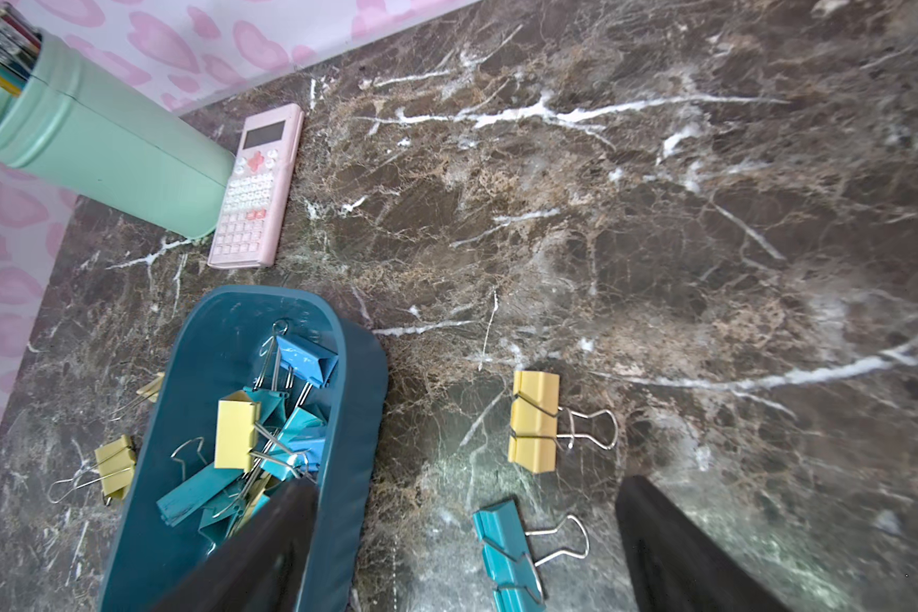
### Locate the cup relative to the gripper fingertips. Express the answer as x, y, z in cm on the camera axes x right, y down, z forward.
(-29.7, -17.2, 19.8)

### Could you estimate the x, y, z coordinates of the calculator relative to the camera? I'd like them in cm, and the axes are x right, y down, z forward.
(-20.3, -10.0, 35.2)

